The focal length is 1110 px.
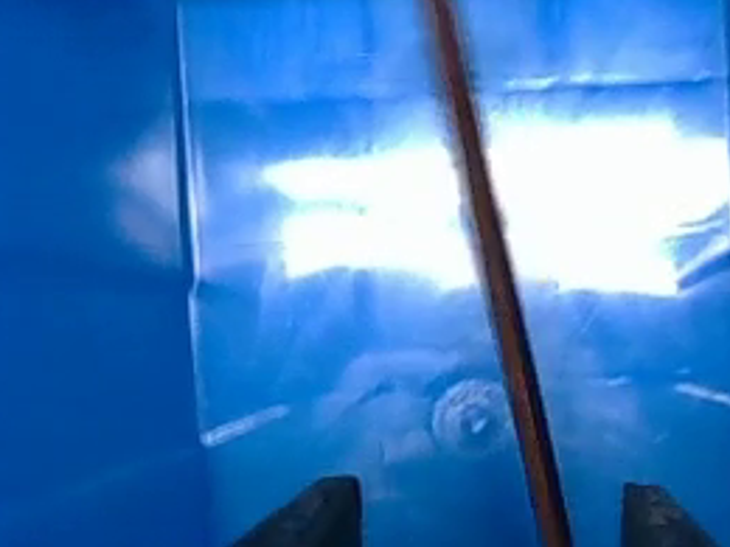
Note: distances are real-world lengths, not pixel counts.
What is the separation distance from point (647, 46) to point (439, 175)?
5.6cm

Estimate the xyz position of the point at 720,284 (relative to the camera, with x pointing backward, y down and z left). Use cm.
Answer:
(-24.6, 0.2, -8.2)

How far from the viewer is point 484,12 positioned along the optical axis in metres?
0.256

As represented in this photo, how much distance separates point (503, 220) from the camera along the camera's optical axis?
0.833ft

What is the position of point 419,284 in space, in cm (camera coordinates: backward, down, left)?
(-25.6, 0.3, -1.3)

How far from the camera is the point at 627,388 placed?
0.815 feet

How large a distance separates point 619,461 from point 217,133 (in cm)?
11.9

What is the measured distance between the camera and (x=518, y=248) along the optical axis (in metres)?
0.253

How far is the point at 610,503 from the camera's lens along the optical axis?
248 mm

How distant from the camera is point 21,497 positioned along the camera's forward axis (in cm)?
17.1

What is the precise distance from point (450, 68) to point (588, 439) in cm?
9.1

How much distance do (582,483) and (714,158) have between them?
0.081 meters

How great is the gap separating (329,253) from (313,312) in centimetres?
1.4

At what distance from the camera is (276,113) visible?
0.261m

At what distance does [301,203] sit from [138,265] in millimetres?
45

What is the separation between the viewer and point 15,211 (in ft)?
0.589

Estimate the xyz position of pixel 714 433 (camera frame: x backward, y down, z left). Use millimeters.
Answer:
(-245, 37, -81)

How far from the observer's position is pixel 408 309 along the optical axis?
256 mm
